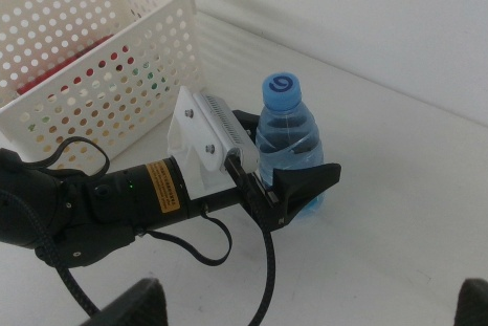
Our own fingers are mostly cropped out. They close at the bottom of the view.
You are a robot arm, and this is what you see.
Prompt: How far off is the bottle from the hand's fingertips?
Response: approx 29.4 centimeters

